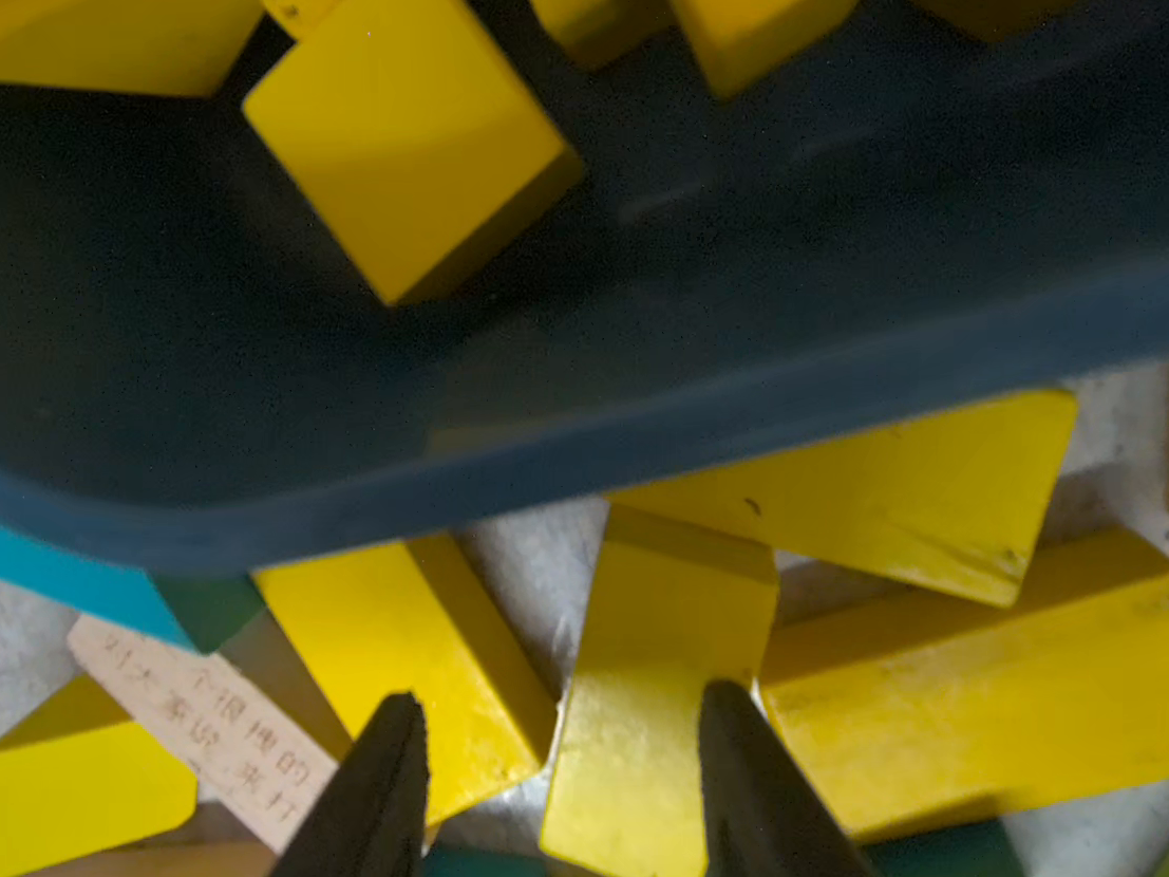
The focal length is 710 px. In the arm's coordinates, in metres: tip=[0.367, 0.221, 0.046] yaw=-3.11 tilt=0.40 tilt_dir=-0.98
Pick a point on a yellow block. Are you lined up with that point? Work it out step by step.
Yellow block: pixel (656, 632)
Going straight down, the gripper lands at: (573, 706)
Gap right in the picture ≈ 0.011 m
Gap up in the picture ≈ 0.013 m
Picture right, in the arm's axes = (cos(yaw), sin(yaw)) = (cos(-3.11), sin(-3.11)) = (-1.000, -0.032)
Picture up, in the arm's axes = (-sin(yaw), cos(yaw)) = (0.032, -1.000)
Move = gap right * picture right + gap up * picture up = 0.011 * (-1.000, -0.032) + 0.013 * (0.032, -1.000) = (-0.011, -0.013) m
New position = tip + move = (0.367, 0.221) + (-0.011, -0.013) = (0.356, 0.208) m
Length of the move = sqrt((-0.011)^2 + (-0.013)^2) = 0.017 m
Lined up (within 0.02 m)? 0.017 < 0.02, so yes
